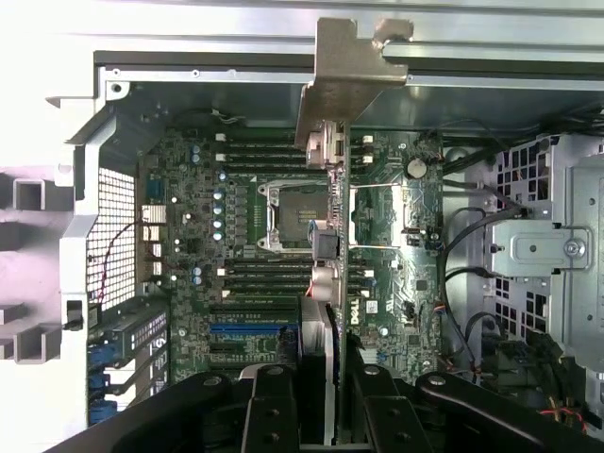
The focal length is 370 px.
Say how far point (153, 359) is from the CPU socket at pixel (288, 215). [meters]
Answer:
0.186 metres
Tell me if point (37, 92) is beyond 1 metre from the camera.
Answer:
no
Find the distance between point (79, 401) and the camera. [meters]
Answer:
0.234 metres
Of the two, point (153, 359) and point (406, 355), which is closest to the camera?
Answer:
point (153, 359)
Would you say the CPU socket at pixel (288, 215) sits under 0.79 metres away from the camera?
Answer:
yes
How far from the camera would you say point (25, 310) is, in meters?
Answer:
0.392 metres
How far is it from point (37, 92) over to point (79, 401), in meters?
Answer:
0.337 metres
